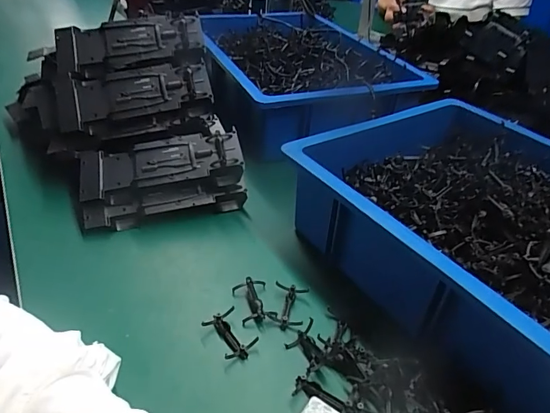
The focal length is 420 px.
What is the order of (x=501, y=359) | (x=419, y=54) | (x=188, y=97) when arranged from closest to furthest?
(x=501, y=359), (x=188, y=97), (x=419, y=54)

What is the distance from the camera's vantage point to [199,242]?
50.6 cm

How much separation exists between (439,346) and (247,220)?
0.875 ft

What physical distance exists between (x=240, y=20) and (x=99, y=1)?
0.954 m

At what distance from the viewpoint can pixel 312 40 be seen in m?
0.839

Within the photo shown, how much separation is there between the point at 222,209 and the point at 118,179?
5.16 inches

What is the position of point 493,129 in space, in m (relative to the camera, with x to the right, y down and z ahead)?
(0.288, -0.102, 0.560)

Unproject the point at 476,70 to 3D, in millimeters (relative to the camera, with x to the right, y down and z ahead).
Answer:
(341, -231, 718)

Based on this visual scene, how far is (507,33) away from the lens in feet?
2.666

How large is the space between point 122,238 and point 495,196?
0.410 metres

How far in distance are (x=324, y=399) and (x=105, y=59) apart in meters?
0.498

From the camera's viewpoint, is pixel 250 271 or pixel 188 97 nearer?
pixel 250 271

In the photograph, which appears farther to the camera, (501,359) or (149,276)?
(149,276)

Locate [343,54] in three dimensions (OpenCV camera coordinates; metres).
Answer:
(0.127, -0.282, 0.781)

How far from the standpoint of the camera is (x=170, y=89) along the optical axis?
1.828 feet

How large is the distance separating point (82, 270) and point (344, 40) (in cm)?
62.5

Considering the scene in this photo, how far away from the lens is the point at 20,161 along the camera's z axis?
62.4cm

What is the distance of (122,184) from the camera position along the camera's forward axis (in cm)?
50.5

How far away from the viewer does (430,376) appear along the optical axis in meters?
0.376

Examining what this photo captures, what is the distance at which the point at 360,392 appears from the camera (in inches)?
13.94

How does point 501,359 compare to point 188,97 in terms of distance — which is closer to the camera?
point 501,359

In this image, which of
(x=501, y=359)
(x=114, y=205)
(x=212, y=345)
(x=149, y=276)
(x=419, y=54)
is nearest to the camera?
(x=501, y=359)

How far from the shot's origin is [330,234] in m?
0.455
